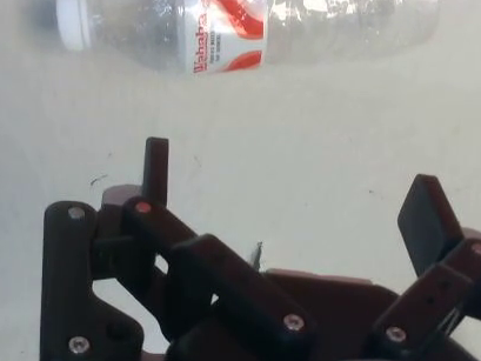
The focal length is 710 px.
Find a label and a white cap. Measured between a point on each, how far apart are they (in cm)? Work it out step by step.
Label: at (225, 38), depth ≈ 41.8 cm
White cap: at (73, 20), depth ≈ 41.9 cm
Gap across the image ≈ 8.9 cm
Depth gap = 41.9 - 41.8 = 0.1 cm
Total distance = sqrt(gap across the image^2 + depth gap^2) = sqrt(8.9^2 + 0.1^2) = 8.9 cm
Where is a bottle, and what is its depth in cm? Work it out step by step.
Position in the image: (188, 24)
Opposite edges: (58, 25), (435, 25)
Apparent size = 435 - 58 = 377 px
True size ≈ 22.5 cm
Depth = focal length * true size / apparent size = 710 * 22.5 / 377 = 42.4 cm
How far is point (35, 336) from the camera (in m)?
0.665
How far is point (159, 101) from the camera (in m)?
0.513
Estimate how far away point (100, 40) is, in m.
0.429
